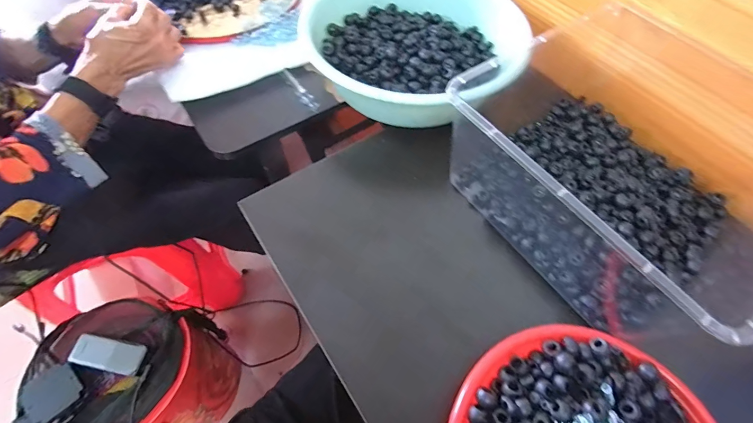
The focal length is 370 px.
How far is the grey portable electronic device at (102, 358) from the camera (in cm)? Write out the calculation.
Endpoints: (72, 348), (142, 362)
Physical span ≈ 12.7 cm
Span in the image = √((142 - 72)² + (362 - 348)²) = 71 px
Distance = focal length × physical span / span in the image = 370 × 12.7 / 71 = 66.2 cm
